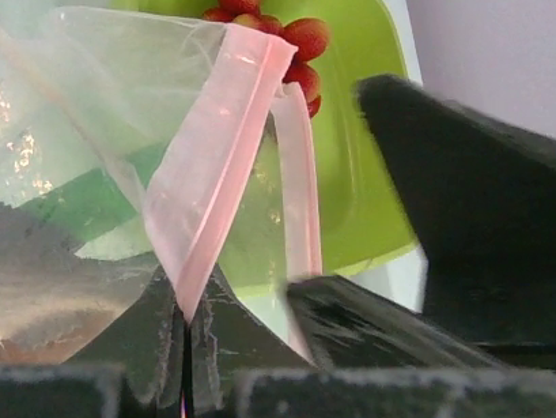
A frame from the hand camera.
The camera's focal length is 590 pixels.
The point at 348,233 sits 0.609 m from the camera.
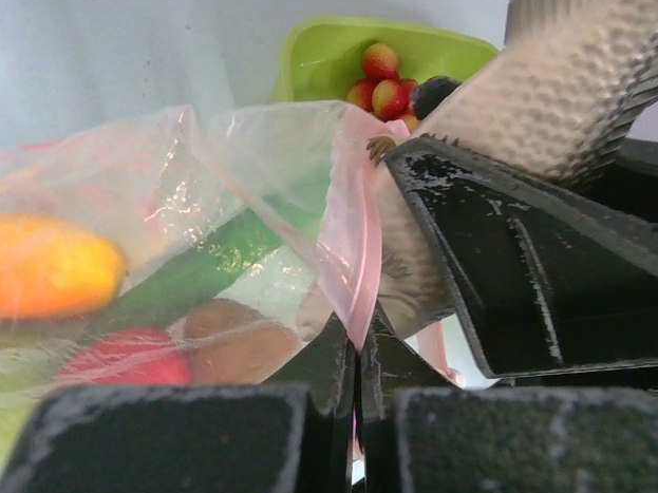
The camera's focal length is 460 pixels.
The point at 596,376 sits 0.137 m from the camera.
